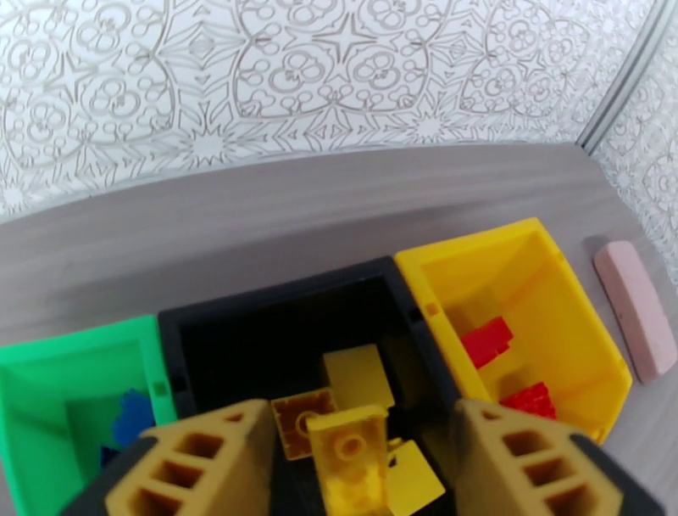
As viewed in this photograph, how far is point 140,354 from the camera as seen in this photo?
0.463 feet

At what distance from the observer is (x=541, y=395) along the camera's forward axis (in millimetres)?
204

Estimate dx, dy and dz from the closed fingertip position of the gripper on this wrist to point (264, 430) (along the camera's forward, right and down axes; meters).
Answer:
(-0.009, -0.026, 0.000)

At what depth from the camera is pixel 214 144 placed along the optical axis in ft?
1.01

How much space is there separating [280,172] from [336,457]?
0.805ft

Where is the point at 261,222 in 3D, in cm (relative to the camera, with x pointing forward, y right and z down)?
(27.3, -7.4, -2.0)

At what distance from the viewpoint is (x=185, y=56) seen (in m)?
0.22

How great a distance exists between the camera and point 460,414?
85 mm

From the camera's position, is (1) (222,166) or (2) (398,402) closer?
(2) (398,402)

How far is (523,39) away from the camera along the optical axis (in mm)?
310

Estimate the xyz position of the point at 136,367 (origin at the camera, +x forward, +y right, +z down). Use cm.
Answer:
(15.1, -11.7, 6.4)

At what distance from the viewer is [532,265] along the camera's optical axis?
0.744 ft

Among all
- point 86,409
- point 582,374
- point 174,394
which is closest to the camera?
point 174,394

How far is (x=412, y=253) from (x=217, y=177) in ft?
0.64

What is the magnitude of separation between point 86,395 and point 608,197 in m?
0.63

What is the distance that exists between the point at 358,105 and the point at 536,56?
23.4 centimetres

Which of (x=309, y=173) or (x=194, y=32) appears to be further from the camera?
(x=309, y=173)

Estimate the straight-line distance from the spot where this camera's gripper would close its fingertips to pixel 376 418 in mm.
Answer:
37

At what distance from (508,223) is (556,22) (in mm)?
257

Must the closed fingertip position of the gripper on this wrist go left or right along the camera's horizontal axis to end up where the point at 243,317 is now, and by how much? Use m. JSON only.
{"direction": "left", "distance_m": 0.052}

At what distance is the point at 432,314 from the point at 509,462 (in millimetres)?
111

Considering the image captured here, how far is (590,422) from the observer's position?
0.605 ft

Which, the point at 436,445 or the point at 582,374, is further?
the point at 582,374

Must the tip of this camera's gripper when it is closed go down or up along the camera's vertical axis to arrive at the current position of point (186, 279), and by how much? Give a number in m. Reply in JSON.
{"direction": "up", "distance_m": 0.026}

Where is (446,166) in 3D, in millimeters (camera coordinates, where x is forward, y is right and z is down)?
(358, 95, -85)

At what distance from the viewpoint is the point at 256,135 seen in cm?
31.8

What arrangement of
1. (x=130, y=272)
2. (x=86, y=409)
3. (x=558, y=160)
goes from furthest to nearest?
(x=558, y=160), (x=130, y=272), (x=86, y=409)
